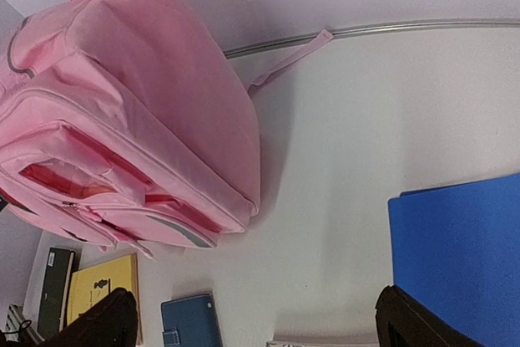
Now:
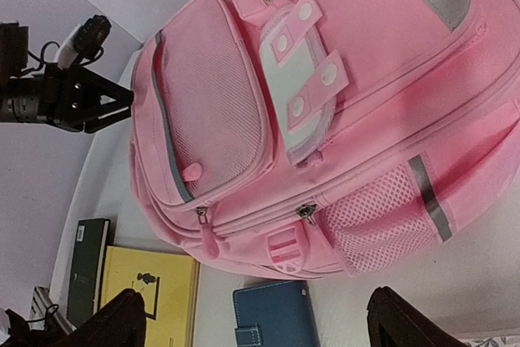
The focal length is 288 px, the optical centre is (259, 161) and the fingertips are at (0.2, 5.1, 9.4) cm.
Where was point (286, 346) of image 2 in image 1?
[198, 346]
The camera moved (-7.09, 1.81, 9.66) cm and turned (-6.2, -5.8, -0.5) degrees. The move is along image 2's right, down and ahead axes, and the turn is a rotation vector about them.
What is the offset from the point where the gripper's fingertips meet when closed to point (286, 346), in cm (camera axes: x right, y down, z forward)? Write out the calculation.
Same point in image 1: (198, 346)
Lens distortion: too large to triangulate
Depth ≈ 23.0 cm
Right of the camera ≈ 2.5 cm
Down from the camera ≈ 17.3 cm
From the fingertips = (right, down, depth) − fingertips = (2.5, 17.3, 23.0) − (0.2, 5.1, 9.4) = (2.3, 12.2, 13.6) cm
Between the fingers? no
